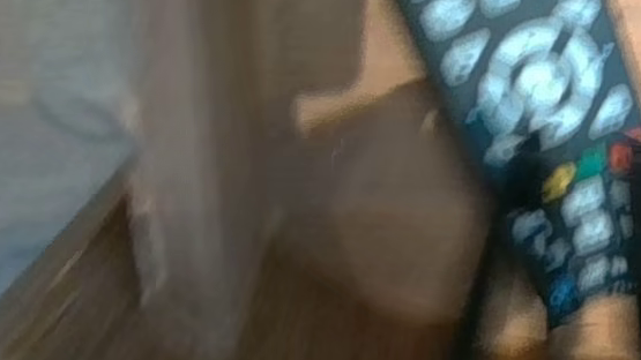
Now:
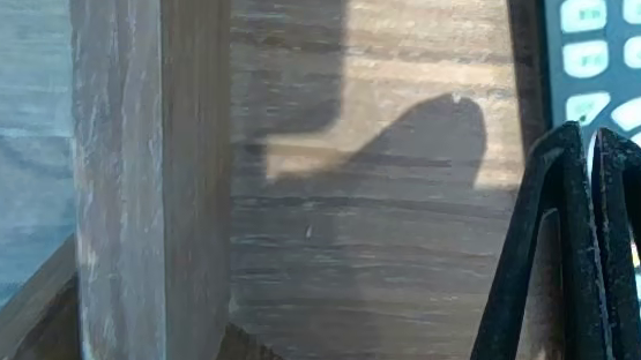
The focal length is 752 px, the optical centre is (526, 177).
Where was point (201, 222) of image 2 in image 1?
[240, 136]
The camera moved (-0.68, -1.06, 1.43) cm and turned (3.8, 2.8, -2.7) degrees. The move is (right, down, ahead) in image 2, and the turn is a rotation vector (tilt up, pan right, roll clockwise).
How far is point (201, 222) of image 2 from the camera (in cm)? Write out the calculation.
Same point in image 1: (240, 136)
Lens distortion: small
Without the rotation = (240, 136) rotated by (-3.8, -2.8, 2.7) degrees = (199, 171)
Shift in y = 171 - 222 = -51 px
Pixels from centre = 171 - 177 = -6 px
Depth = (focal length · move down - pixels from centre · move ahead) / shift = (752 · (-1.06) - (-6) · 1.43) / (-51) = (-797.12 - (-8.58)) / (-51) = -788.54 / (-51) = 15.5 cm
